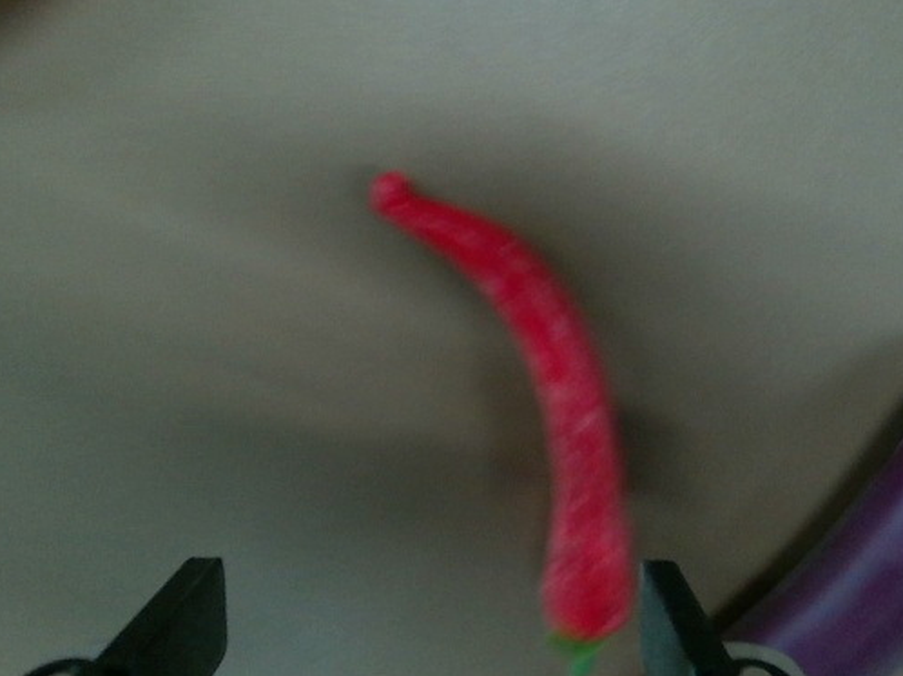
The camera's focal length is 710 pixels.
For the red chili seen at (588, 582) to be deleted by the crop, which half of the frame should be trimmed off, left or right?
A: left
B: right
B
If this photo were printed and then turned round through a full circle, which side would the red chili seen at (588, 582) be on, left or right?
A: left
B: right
B
